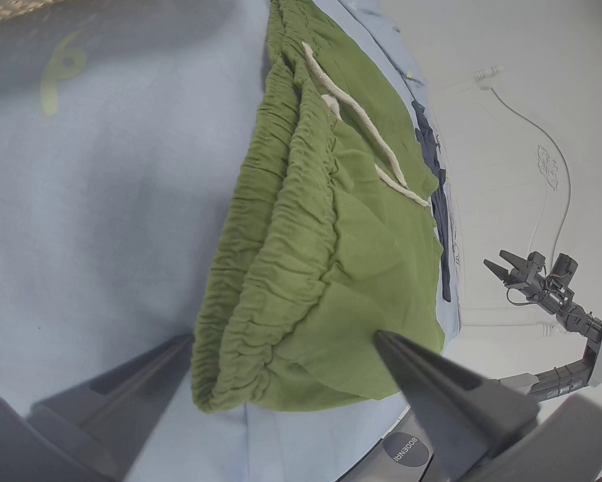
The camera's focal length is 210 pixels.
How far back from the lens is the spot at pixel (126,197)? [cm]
6.4 cm
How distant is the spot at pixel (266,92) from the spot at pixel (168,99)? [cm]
5.2 cm
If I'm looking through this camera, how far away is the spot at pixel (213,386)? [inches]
2.6 in
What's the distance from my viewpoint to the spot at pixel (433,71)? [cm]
104.9 cm
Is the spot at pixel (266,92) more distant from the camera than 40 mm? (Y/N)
Y
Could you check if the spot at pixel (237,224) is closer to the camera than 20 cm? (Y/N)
Y
